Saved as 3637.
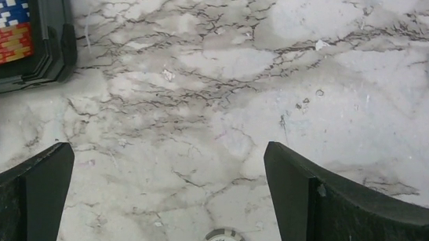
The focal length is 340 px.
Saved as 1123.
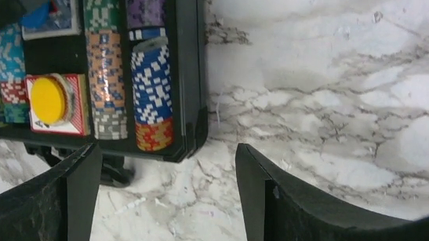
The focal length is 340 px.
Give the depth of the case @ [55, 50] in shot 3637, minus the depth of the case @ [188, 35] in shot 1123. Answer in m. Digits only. -0.051
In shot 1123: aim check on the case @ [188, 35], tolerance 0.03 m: No.
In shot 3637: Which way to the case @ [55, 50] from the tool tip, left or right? left
